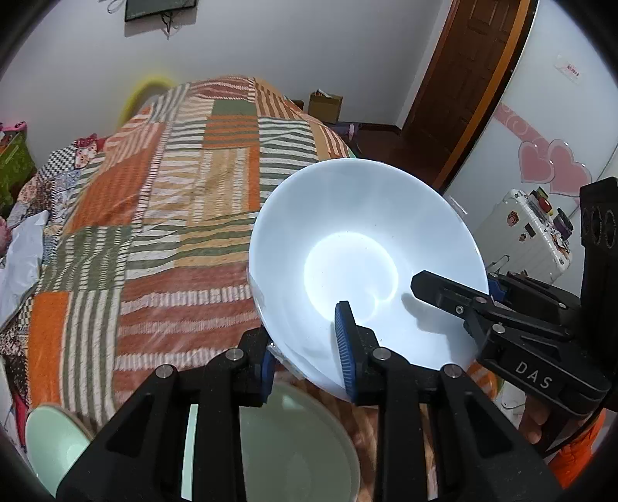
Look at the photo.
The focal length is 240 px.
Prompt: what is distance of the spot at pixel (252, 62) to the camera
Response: 107.9 centimetres.

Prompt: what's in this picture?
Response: A black gripper is at a shiny white bowl, with a patchwork-covered bed behind it.

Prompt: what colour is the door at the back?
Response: The door is dark brown.

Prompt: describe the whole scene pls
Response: This is a bedroom with a patchwork cover spread over the bed and pale walls around it. A gripper is in the foreground with a white bowl, and pale green dishes sit below. There are heart decorations on the wall to the right and a small cardboard box at the back.

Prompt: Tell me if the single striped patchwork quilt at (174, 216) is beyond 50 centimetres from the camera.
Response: Nope.

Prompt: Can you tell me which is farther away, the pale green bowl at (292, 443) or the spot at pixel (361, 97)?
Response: The spot at pixel (361, 97).

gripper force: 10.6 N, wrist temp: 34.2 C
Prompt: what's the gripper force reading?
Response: 10.6 N

